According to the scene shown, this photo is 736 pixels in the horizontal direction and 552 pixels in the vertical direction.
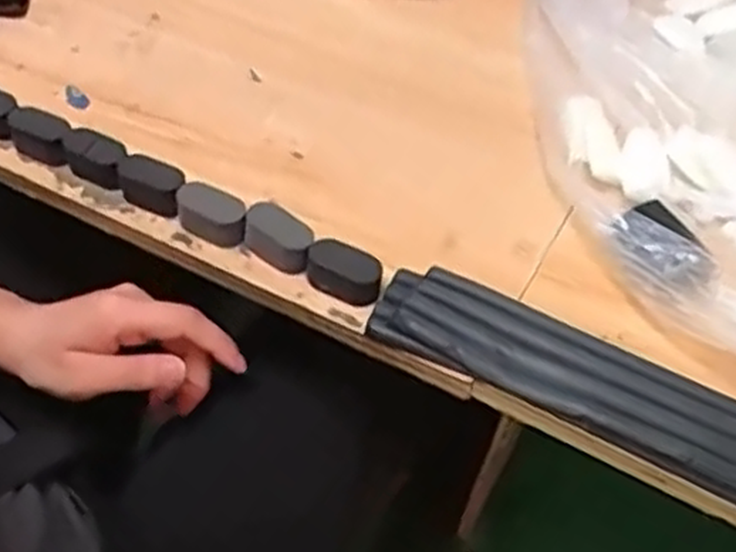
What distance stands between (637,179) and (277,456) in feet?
0.843

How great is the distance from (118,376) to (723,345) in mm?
298

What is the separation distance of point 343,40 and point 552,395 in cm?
29.4

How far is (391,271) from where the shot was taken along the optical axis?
423mm

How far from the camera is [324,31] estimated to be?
56.9 cm

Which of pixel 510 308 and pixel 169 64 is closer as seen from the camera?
pixel 510 308

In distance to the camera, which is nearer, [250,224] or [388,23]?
[250,224]

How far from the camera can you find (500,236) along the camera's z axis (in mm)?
453

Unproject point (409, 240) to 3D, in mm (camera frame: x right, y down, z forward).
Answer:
(21, -18, 437)

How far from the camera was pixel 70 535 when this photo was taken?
39.5 centimetres

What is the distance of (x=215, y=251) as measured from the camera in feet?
1.410

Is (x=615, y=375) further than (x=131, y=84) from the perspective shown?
No

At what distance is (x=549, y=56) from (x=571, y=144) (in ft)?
0.293

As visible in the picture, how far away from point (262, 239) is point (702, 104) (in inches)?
10.55

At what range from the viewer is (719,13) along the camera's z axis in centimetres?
58.1

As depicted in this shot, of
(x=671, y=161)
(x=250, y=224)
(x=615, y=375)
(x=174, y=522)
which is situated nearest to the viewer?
(x=615, y=375)

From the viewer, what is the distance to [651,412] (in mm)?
370

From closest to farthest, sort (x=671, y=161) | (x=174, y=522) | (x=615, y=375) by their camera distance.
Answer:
(x=615, y=375)
(x=671, y=161)
(x=174, y=522)

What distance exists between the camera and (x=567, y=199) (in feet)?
1.514

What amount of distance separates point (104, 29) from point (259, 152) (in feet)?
0.536

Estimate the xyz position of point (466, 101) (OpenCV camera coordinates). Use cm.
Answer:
(5.8, -10.3, 52.3)

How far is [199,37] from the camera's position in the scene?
55.9 cm

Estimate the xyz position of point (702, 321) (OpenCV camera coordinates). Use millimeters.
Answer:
(153, 22, 400)
